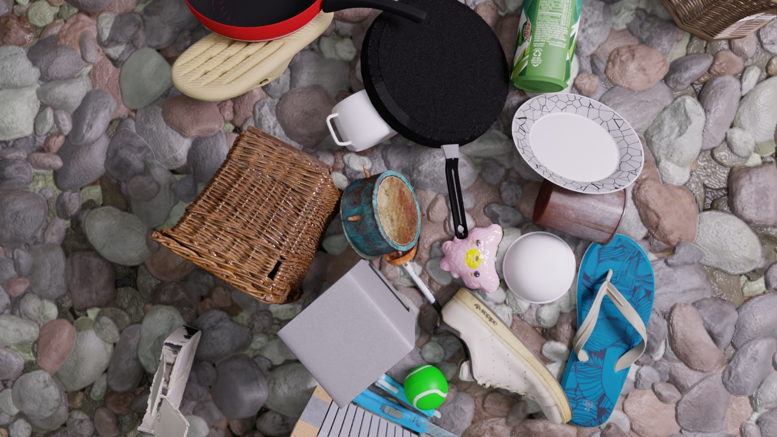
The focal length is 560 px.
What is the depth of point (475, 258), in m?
0.804
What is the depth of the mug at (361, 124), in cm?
80.4
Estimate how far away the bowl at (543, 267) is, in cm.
82.9
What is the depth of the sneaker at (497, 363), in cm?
80.9
